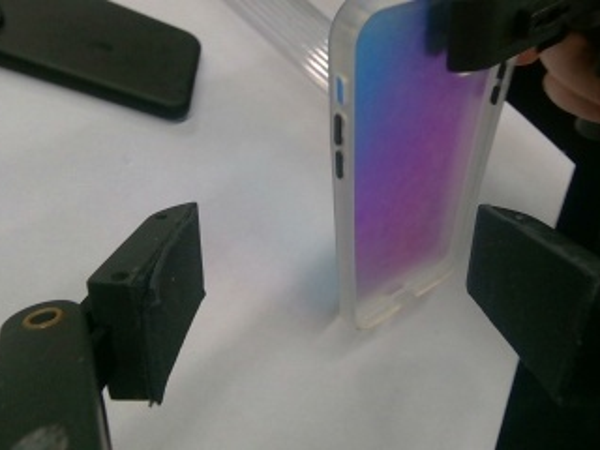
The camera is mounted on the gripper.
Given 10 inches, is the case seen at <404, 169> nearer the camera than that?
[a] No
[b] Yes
b

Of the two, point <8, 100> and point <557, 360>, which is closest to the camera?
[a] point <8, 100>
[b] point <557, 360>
b

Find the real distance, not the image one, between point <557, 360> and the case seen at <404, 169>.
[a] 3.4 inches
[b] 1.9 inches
a

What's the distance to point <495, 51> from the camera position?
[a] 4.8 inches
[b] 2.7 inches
a

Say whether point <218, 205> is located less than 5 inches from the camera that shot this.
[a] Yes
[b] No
b

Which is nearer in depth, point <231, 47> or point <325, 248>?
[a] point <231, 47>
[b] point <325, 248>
b

